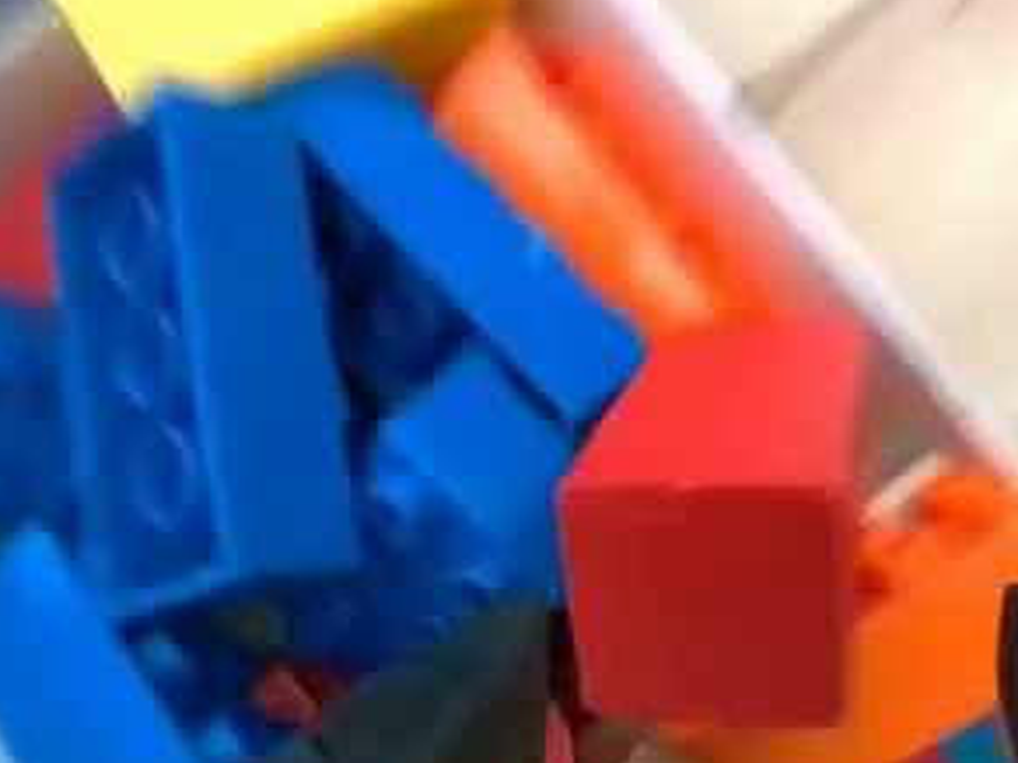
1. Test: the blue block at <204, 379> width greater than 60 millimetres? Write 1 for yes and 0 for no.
0
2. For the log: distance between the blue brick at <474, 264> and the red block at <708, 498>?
About 59 millimetres, straight-line.
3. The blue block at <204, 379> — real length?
around 64 millimetres
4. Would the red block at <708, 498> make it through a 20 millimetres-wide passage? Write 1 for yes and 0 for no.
0
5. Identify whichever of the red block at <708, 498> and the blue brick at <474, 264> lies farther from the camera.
The blue brick, I'd say.
